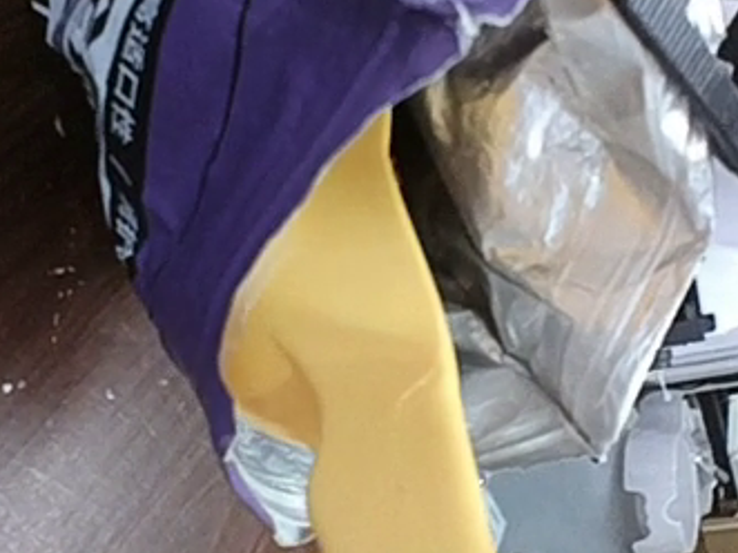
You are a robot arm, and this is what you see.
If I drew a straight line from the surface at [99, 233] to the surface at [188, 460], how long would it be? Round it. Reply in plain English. The distance from the surface at [99, 233] to the surface at [188, 460] is 10 centimeters.
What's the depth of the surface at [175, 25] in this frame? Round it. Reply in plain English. The surface at [175, 25] has a depth from the camera of 13 centimeters.
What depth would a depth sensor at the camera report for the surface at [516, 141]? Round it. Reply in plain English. The camera's distance to the surface at [516, 141] comes out to 18 centimeters.
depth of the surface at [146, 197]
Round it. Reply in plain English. The surface at [146, 197] appears at a camera distance of 14 centimeters.
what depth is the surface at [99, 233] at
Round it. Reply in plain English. The distance between the lens and the surface at [99, 233] is 28 centimeters.
